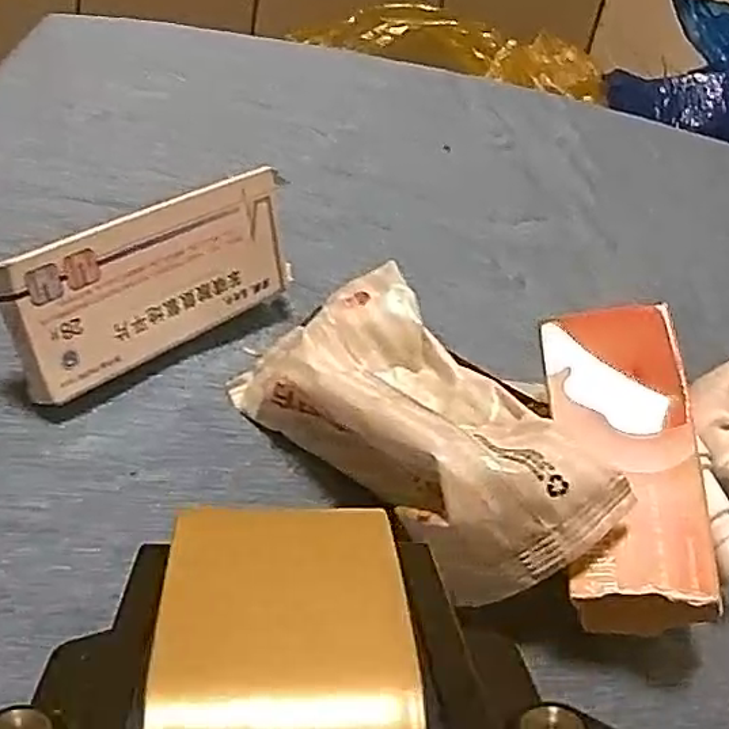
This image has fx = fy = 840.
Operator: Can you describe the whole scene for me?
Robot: A white medicine box with Chinese text, a crumpled pale wrapper and an orange and white carton rest on a blue-grey surface. Shiny yellow and blue plastic lies beyond the far edge, next to a tiled area. Part of a gold and black gripper shows at the bottom of the view.
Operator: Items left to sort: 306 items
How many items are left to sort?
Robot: There are 306 items left to sort.
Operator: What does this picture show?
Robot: It shows a gripper facing a blue-grey tabletop with a white medicine box, a crumpled wrapper and an orange and white carton on it.
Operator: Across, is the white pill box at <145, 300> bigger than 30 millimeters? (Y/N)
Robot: Y
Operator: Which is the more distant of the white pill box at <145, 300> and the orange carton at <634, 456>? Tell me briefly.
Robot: The white pill box lies farther out.
